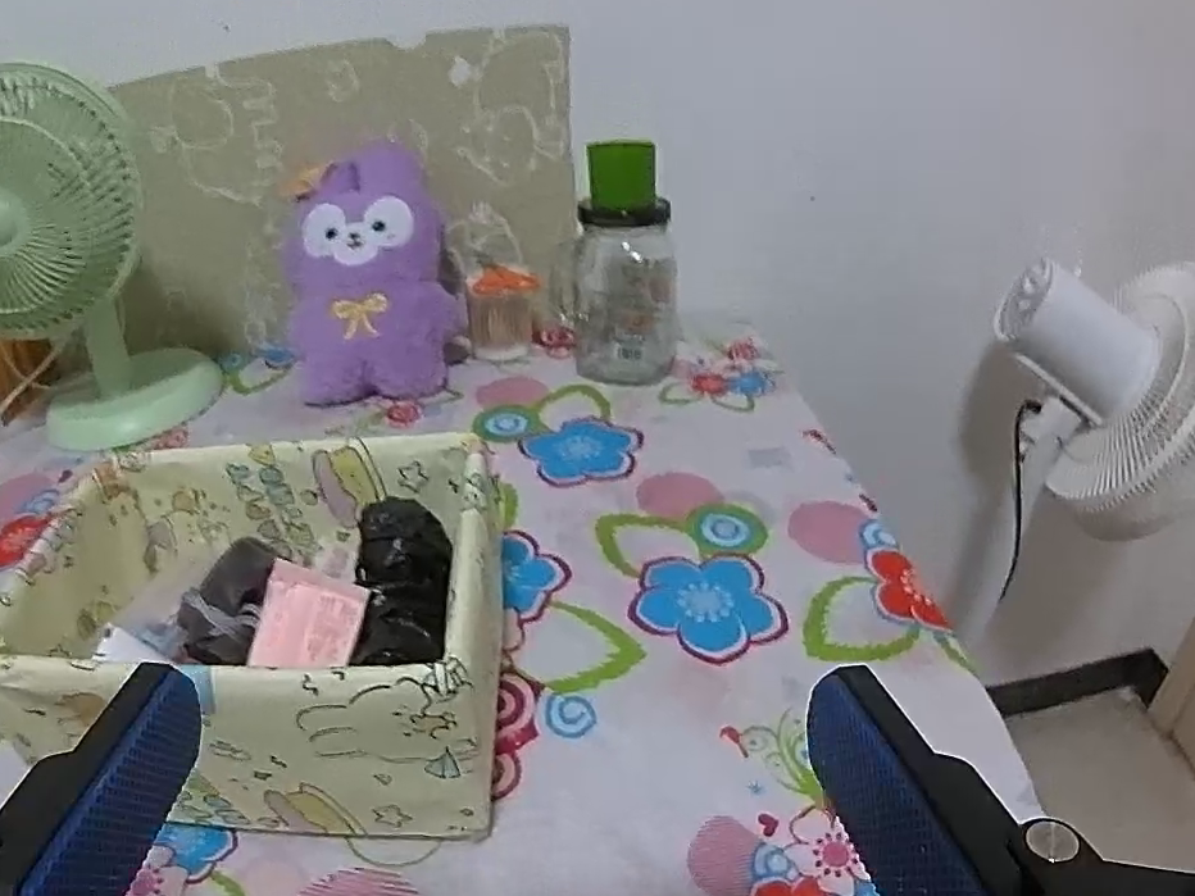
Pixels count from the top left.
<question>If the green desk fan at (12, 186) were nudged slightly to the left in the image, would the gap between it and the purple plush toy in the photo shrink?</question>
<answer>no</answer>
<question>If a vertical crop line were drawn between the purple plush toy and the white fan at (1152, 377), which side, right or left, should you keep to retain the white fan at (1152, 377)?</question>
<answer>right</answer>
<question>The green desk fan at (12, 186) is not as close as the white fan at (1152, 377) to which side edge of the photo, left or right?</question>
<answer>right</answer>
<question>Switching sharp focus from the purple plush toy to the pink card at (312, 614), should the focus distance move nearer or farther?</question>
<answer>nearer</answer>
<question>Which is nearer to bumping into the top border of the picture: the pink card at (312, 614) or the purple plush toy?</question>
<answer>the purple plush toy</answer>
